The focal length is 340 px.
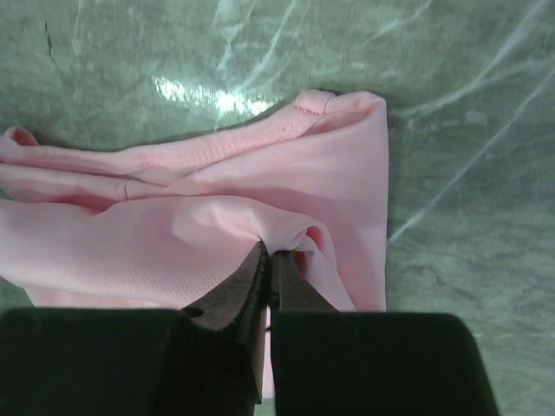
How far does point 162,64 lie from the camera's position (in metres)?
0.155

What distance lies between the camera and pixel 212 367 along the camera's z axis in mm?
48

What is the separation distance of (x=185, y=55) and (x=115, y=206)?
0.283ft

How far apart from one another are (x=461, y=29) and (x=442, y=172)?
5.8 centimetres

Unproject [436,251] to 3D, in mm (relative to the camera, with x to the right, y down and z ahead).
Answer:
(78, 23, 175)

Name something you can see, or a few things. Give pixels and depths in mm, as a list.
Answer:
- pink t-shirt [156,233]: 167 mm

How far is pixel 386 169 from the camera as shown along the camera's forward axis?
0.149 metres

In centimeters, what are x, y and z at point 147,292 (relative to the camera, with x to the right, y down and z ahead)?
(-6.2, 3.9, 15.5)

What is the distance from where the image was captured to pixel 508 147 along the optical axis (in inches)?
5.46

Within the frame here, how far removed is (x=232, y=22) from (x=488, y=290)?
0.598 feet

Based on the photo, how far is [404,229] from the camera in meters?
0.172

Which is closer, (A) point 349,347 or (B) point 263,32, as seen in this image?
(A) point 349,347

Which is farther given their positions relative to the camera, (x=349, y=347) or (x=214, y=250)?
(x=214, y=250)

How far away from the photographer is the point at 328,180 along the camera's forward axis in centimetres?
15.4

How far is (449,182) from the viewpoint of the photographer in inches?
6.02

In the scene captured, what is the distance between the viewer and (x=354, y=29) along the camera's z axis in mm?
129

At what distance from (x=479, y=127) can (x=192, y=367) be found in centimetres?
14.2

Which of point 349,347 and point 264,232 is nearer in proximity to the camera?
point 349,347
